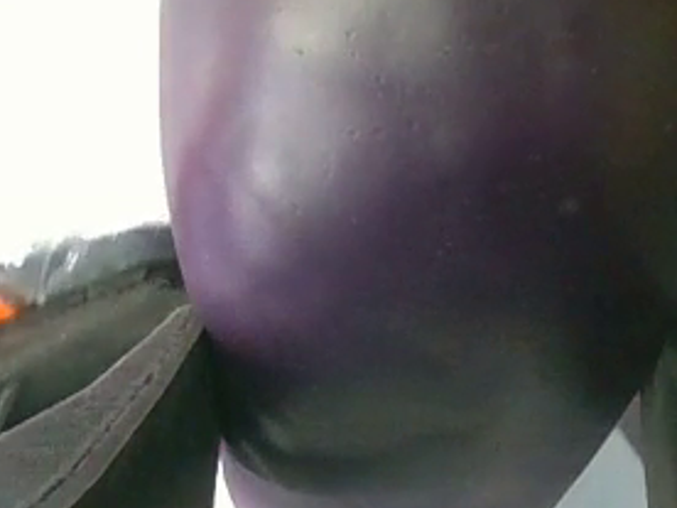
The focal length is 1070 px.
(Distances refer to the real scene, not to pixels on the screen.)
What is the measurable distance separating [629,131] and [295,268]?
0.036m

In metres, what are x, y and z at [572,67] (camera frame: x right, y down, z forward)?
(0.021, -0.017, 0.093)

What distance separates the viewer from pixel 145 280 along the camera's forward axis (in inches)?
7.20

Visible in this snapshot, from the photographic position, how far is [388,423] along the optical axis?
0.123 meters

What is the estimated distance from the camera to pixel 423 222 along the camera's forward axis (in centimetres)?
10.2

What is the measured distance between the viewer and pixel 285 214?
106 millimetres

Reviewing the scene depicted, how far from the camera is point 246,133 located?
103 mm

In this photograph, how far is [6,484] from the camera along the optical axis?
3.45 inches

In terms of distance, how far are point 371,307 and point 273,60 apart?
0.028 meters

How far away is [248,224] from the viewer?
0.109 meters

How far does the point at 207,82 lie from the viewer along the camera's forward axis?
0.104 m

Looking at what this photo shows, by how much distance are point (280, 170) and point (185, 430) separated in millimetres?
32

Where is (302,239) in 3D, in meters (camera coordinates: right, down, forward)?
(-0.003, -0.002, 0.107)

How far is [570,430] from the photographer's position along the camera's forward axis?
125 millimetres

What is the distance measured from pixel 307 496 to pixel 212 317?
0.097 ft

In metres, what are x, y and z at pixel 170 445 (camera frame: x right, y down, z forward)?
(-0.016, 0.019, 0.111)

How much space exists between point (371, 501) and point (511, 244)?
0.154ft

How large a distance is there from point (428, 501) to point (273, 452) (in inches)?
0.79
